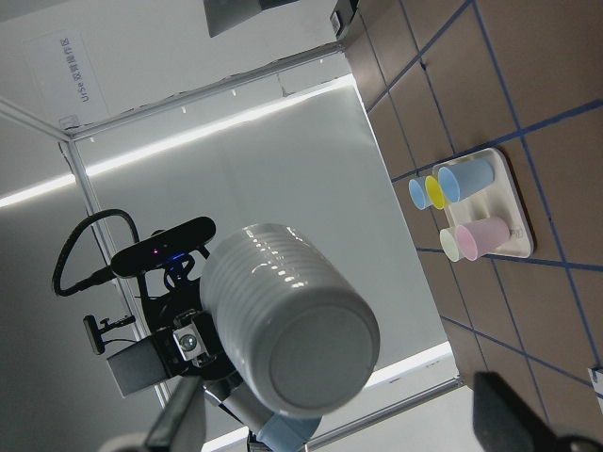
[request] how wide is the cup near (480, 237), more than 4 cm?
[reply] yes
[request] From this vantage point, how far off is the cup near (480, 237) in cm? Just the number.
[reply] 85.4
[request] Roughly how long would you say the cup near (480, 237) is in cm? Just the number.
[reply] 9.9
